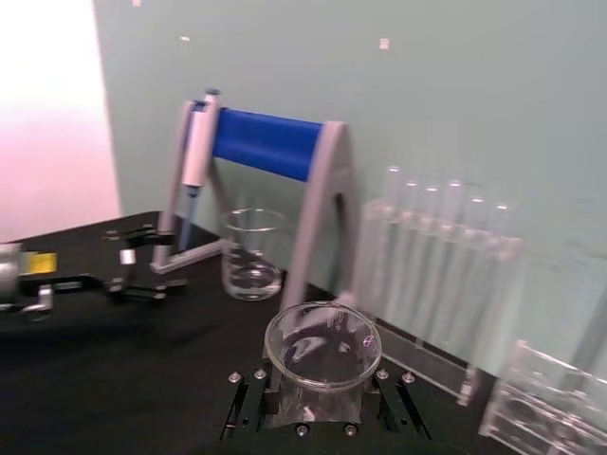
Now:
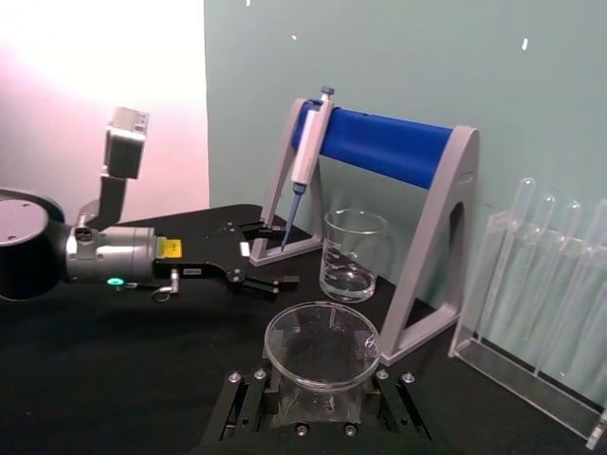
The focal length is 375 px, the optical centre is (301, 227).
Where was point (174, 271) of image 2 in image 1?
[45, 287]
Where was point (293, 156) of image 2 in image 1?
[184, 159]
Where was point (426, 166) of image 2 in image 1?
[302, 159]
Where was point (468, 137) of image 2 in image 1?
[338, 131]
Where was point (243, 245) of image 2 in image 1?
[125, 252]
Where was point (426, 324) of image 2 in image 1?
hidden
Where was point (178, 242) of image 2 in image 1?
[53, 256]
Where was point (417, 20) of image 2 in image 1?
[294, 21]
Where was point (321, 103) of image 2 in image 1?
[205, 104]
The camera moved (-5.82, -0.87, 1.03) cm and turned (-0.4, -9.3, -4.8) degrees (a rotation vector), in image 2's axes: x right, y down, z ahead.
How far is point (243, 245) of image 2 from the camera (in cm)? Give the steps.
In image 1: (125, 252)
Lens distortion: small
With the camera's turn undone = (125, 252) rotated by (0.4, 9.3, 4.8) degrees = (193, 236)
Disparity in x = 193 - 243 = -50 px
Pixels from centre = 193 - 301 = -108 px
Depth = (focal length × move right - pixels from centre × move ahead) / disparity = (375 × (-5.82) - (-108) × 1.03) / (-50) = (-2182.5 - (-111.24)) / (-50) = -2071.26 / (-50) = 41.4 cm
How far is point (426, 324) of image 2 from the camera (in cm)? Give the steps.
In image 1: hidden, so can't triangulate
Estimated depth ≈ 49.3 cm
